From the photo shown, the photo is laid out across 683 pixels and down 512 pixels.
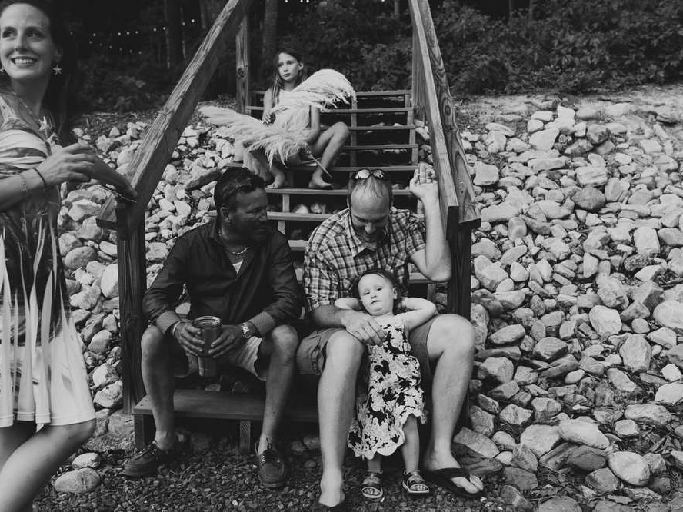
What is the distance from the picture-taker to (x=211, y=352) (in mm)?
2679

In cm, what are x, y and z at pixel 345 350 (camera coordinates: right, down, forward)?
(2, 40, 280)

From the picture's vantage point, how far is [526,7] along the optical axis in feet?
33.2

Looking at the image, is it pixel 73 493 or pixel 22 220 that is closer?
pixel 22 220

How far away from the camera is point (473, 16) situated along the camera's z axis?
831cm

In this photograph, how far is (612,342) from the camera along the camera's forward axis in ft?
12.6

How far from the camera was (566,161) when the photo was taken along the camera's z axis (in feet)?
19.1

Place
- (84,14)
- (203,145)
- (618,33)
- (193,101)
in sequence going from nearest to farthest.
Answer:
(193,101)
(203,145)
(618,33)
(84,14)

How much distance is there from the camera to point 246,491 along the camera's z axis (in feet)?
9.42

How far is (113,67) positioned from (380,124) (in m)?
4.76

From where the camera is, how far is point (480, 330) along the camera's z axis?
154 inches

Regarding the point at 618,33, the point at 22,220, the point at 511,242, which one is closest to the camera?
the point at 22,220

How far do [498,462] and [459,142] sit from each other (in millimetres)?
1632

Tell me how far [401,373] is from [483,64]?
17.6 ft

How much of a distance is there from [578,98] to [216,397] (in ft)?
17.6

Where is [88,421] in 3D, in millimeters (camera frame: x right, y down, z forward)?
(-780, 512, 2051)

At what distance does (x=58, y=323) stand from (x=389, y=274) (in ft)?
4.88

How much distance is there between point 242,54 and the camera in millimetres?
6501

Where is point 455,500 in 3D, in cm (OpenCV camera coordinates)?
(47, 102, 280)

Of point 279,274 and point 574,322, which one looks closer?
point 279,274

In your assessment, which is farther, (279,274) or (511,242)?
(511,242)

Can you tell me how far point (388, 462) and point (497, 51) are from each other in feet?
19.7

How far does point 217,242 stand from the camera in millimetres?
3053
